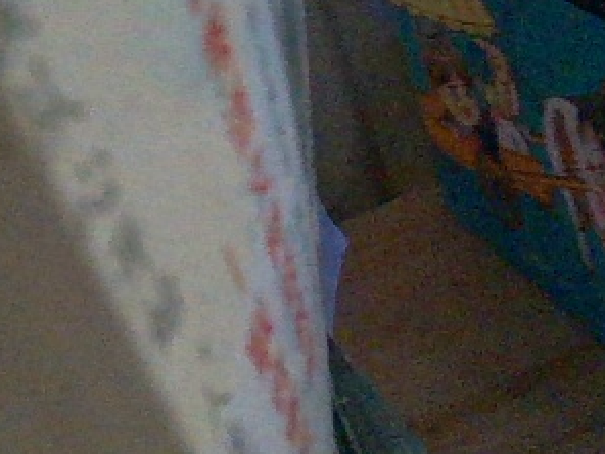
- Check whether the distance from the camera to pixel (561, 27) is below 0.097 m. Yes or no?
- No.
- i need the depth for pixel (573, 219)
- 0.236 m.
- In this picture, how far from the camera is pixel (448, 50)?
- 0.262 m.
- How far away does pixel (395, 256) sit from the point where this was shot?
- 0.333 m.
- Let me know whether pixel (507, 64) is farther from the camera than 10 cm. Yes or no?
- Yes.
